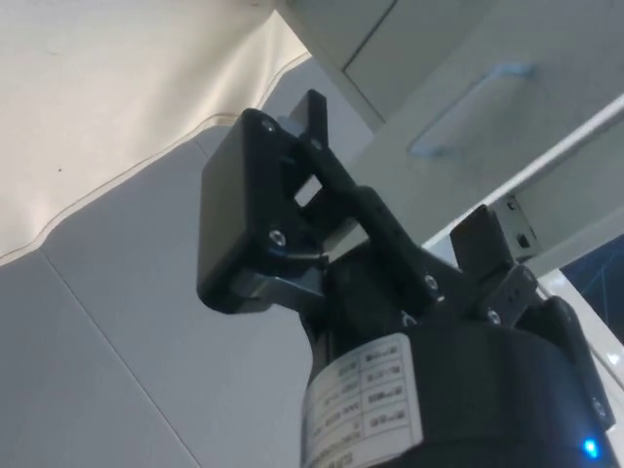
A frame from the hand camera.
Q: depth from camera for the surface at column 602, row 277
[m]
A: 2.306
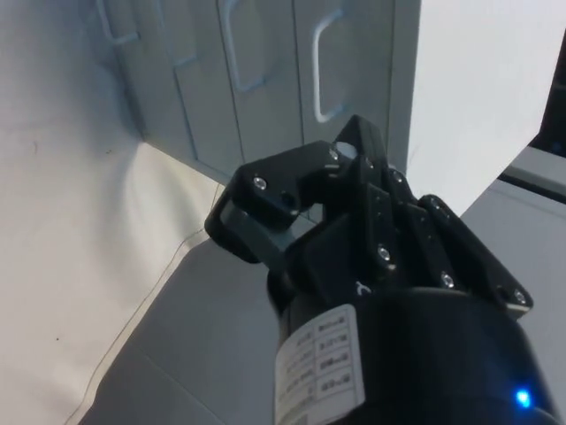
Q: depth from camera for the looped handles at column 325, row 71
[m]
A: 0.356
